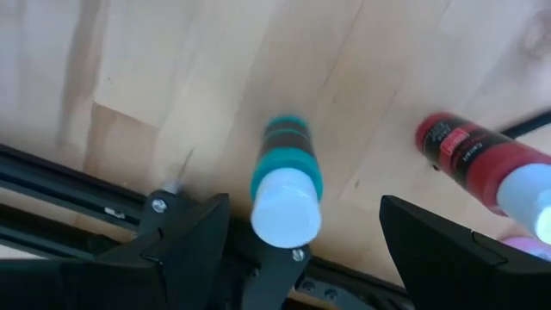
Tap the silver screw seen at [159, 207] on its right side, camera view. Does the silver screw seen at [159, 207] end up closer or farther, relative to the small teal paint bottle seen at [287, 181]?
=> farther
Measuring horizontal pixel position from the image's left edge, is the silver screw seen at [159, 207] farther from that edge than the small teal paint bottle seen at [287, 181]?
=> no
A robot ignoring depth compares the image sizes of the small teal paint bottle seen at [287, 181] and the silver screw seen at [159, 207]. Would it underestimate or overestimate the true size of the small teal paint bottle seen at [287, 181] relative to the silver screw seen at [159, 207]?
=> overestimate
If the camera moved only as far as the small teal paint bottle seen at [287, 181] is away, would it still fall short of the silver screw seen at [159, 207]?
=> yes
